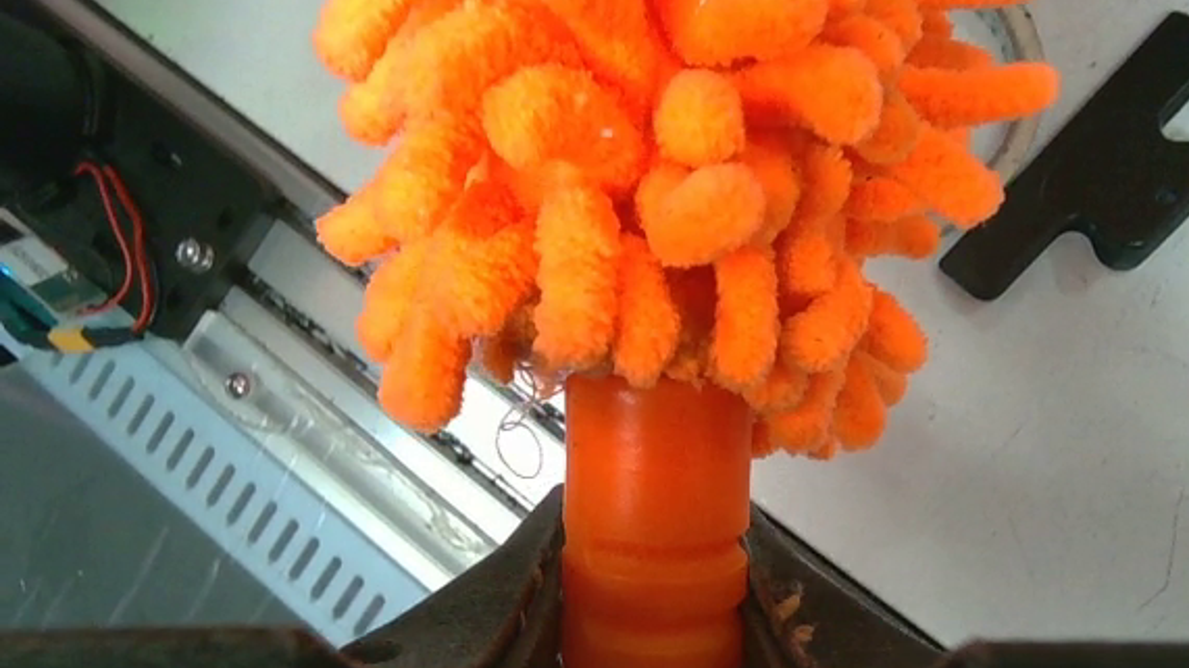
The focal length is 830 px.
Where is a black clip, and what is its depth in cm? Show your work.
Location: (1117, 184)
Edge pixels: (1062, 131), (1171, 232)
Apparent span = sqrt((1171 - 1062)**2 + (232 - 131)**2) = 149 px
Physical span ~ 4.3 cm
Depth = focal length * physical span / apparent span = 830 * 4.3 / 149 = 24.0 cm
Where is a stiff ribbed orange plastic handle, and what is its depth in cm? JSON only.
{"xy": [659, 456], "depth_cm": 10.4}
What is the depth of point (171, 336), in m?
0.301
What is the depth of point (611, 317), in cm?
8.8
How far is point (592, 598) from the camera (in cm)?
10.5
